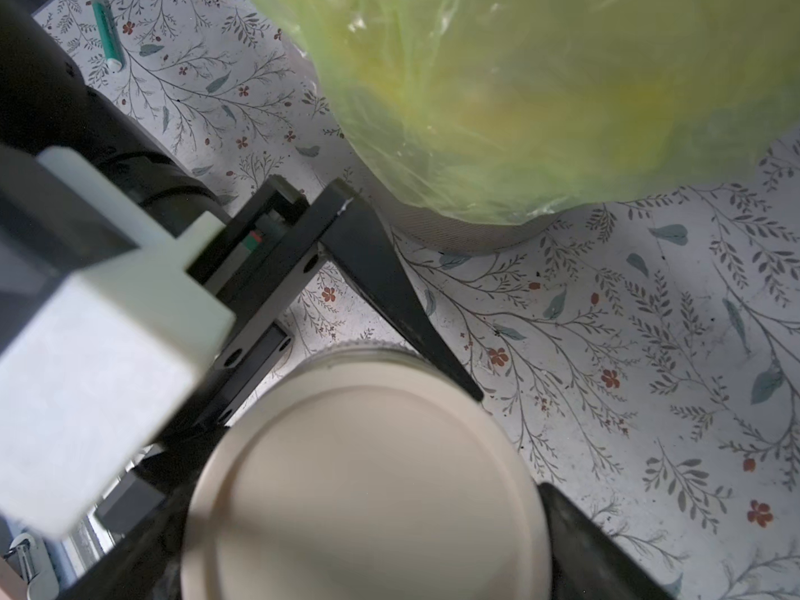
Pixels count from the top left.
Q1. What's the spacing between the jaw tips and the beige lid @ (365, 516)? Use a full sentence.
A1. Measured from the fingertips, the beige lid @ (365, 516) is 0.4 inches away.

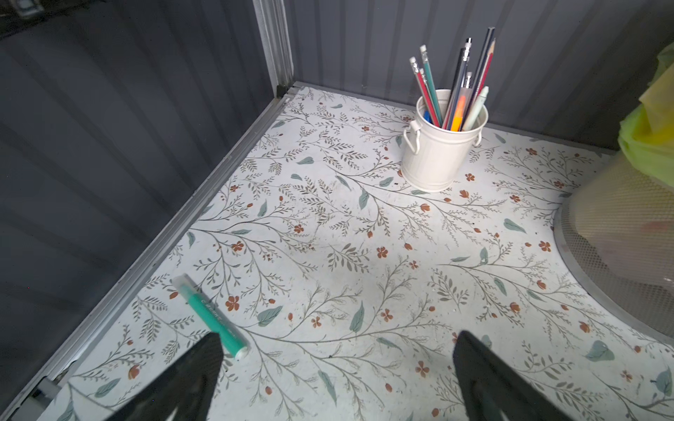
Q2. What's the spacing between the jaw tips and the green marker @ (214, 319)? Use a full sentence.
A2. Measured from the fingertips, the green marker @ (214, 319) is 9.7 inches away.

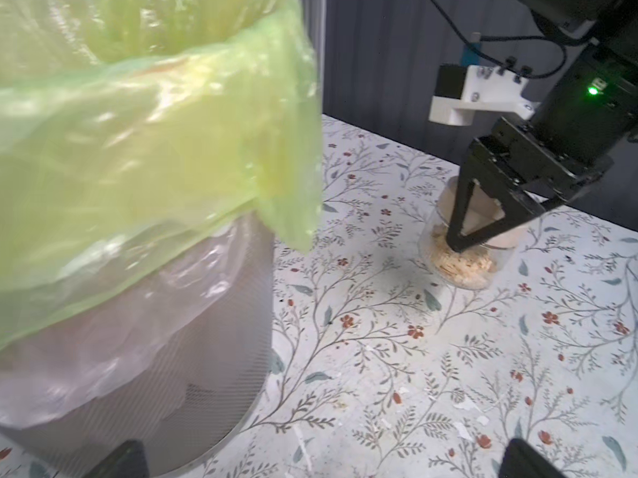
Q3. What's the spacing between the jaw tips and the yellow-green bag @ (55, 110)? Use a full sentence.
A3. Measured from the fingertips, the yellow-green bag @ (55, 110) is 4.3 inches away.

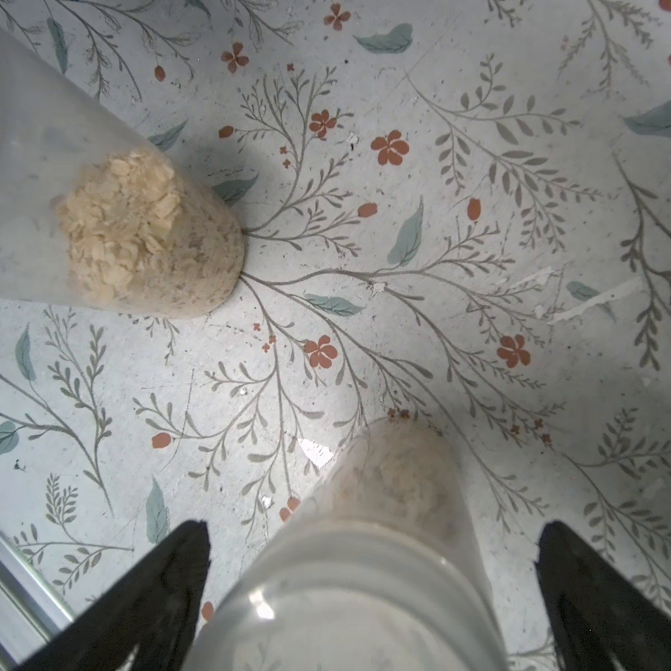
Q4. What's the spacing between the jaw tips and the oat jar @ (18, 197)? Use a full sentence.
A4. Measured from the fingertips, the oat jar @ (18, 197) is 4.7 inches away.

